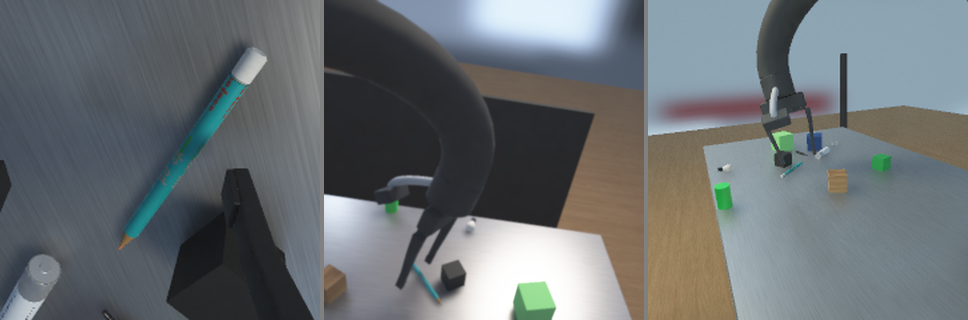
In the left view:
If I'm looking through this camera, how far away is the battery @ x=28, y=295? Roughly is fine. roughly 195 mm
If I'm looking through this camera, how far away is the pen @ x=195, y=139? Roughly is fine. roughly 138 mm
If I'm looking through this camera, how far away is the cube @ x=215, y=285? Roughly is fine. roughly 138 mm
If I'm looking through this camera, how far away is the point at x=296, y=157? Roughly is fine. roughly 141 mm
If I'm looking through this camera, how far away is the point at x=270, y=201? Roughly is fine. roughly 153 mm
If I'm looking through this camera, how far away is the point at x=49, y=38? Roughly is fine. roughly 139 mm
